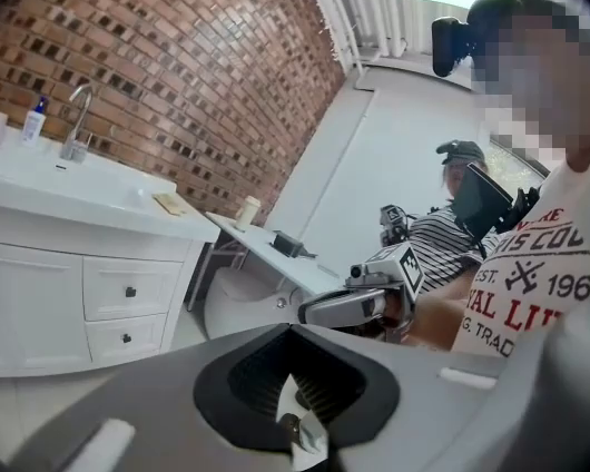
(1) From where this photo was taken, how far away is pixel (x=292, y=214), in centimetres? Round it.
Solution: 155
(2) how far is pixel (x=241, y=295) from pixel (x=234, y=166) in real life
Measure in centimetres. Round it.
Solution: 90
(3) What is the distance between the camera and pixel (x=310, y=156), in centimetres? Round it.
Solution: 159
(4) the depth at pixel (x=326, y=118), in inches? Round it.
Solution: 63
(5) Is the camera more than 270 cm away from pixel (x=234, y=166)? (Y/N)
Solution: N
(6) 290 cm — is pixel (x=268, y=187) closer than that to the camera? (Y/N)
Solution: Y
